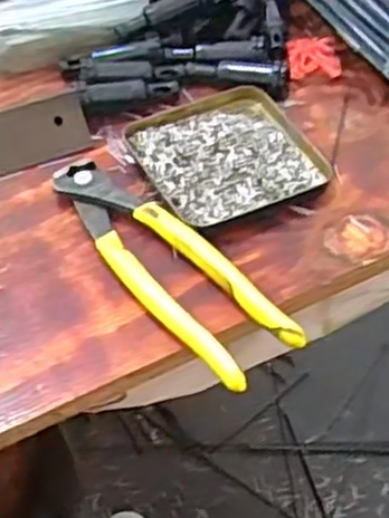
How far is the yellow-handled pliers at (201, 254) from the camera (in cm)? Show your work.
Opposite edges: (53, 188), (244, 376)
Physical span across the view ≈ 13.8 cm
Apparent span = √((244 − 53)² + (376 − 188)²) = 268 px
Focal length ≈ 800 px
Depth = focal length × physical span / apparent span = 800 × 13.8 / 268 = 41.2 cm
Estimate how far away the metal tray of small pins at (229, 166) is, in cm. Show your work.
Opposite edges: (124, 130), (333, 175)
Physical span across the view ≈ 12.6 cm
Apparent span = √((333 − 124)² + (175 − 130)²) = 214 px
Depth = focal length × physical span / apparent span = 800 × 12.6 / 214 = 47.1 cm
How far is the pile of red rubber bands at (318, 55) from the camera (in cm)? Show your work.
Opposite edges: (287, 60), (340, 60)
Physical span across the view ≈ 3.5 cm
Apparent span = 340 − 287 = 53 px
Depth = focal length × physical span / apparent span = 800 × 3.5 / 53 = 52.8 cm
